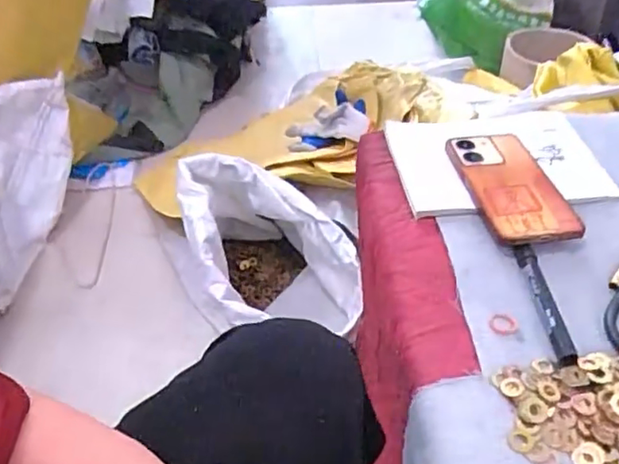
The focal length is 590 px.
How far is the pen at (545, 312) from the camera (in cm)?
47.4
